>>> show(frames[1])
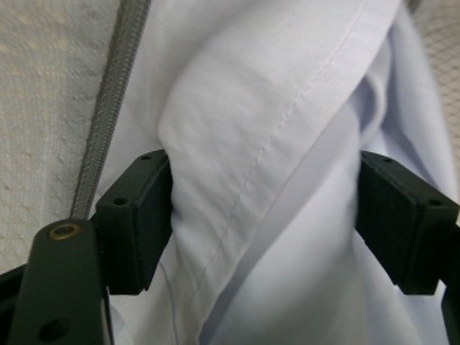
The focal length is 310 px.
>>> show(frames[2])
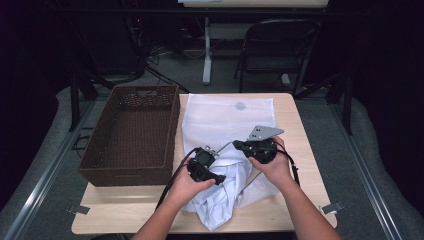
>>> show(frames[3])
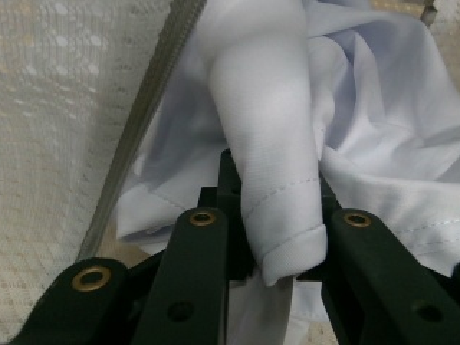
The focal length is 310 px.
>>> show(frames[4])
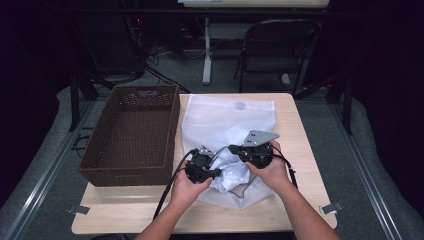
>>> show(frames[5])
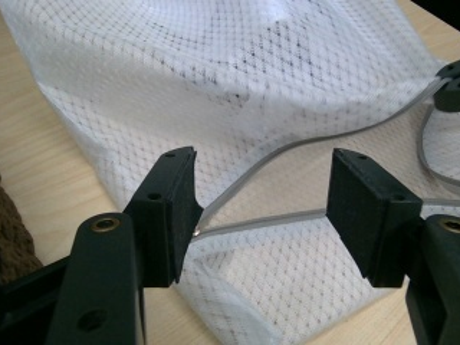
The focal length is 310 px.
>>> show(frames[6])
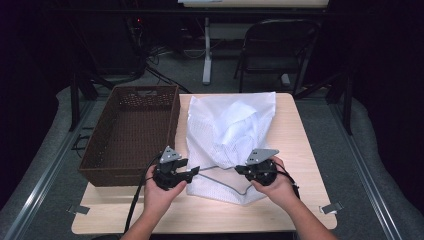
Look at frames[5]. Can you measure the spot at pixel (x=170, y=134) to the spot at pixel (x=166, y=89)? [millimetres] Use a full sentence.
The straight-line distance between the spot at pixel (x=170, y=134) and the spot at pixel (x=166, y=89) is 30 mm.
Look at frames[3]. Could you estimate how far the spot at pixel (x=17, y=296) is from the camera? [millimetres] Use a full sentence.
The distance from the camera to the spot at pixel (x=17, y=296) is 131 mm.
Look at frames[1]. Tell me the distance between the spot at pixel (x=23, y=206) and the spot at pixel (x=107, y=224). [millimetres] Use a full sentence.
The spot at pixel (x=23, y=206) and the spot at pixel (x=107, y=224) are 90 mm apart.
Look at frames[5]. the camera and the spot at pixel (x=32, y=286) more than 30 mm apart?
Yes.
